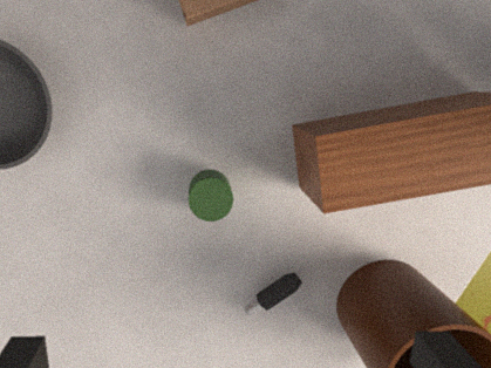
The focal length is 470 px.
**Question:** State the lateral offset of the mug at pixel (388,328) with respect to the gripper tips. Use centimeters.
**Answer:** Right 10.7 centimeters.

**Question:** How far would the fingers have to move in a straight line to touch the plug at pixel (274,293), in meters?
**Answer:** 0.230 meters.

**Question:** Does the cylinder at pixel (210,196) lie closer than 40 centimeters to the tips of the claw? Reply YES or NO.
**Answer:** YES.

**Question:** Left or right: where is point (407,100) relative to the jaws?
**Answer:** Right.

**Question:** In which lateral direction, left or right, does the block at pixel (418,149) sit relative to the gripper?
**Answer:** Right.

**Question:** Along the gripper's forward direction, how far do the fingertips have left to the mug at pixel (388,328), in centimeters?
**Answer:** 14.0 centimeters.

